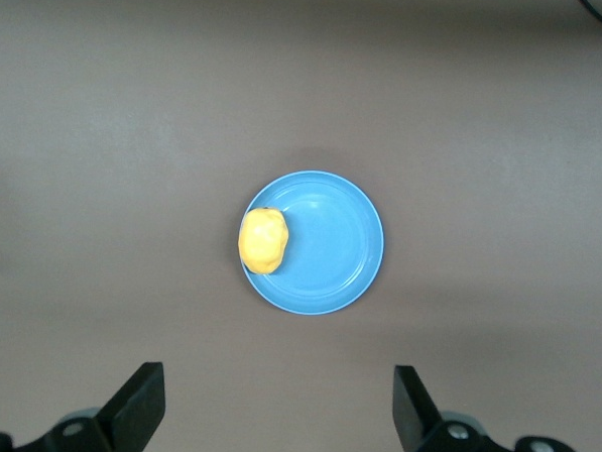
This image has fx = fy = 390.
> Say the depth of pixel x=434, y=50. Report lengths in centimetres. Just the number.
53.3
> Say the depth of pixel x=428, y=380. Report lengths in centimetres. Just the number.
55.1
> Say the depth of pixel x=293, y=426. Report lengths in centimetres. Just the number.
55.9
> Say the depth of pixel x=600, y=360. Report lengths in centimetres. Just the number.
54.6
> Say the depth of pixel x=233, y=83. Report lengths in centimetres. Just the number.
53.9
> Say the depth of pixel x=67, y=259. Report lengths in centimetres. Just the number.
55.4
